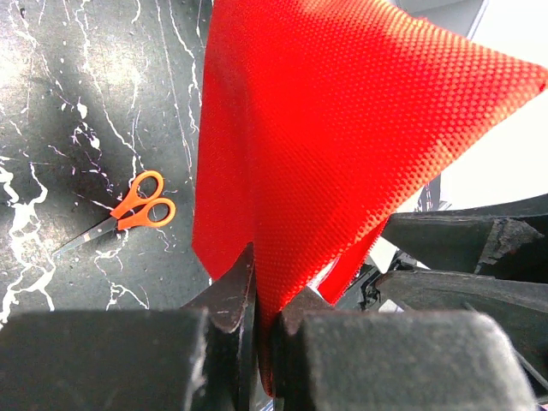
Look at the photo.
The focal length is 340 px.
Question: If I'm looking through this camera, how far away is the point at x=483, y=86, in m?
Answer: approximately 0.062 metres

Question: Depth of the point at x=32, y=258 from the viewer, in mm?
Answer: approximately 212 millimetres

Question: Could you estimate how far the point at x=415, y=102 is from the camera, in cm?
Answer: approximately 6.6 centimetres

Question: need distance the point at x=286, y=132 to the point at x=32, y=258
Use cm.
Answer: approximately 20.8 centimetres

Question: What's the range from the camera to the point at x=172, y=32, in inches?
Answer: approximately 9.9 inches

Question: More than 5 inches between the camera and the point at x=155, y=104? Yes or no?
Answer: yes

